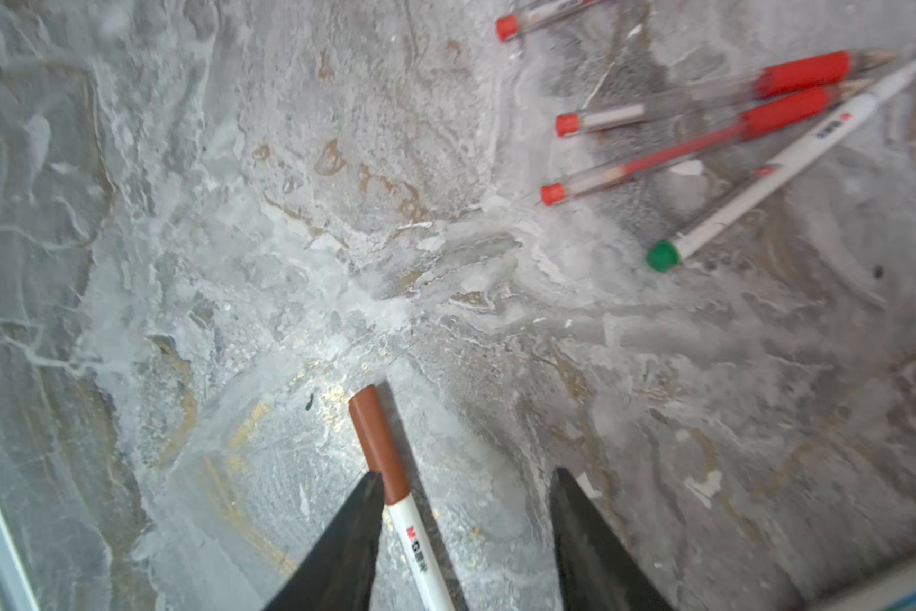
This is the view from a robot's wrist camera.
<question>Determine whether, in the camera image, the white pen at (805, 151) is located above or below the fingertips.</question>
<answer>above</answer>
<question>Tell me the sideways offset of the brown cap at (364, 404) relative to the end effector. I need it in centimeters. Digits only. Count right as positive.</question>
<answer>-4.3</answer>
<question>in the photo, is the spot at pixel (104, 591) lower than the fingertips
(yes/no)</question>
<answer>yes</answer>
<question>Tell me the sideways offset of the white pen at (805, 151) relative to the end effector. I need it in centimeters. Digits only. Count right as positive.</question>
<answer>13.5</answer>
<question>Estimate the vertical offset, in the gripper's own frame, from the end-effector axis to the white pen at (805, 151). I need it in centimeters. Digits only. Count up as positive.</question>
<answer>7.1</answer>
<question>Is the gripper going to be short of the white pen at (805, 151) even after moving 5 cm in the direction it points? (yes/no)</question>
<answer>yes</answer>
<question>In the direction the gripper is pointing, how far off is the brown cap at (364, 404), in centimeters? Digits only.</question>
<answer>4.4</answer>
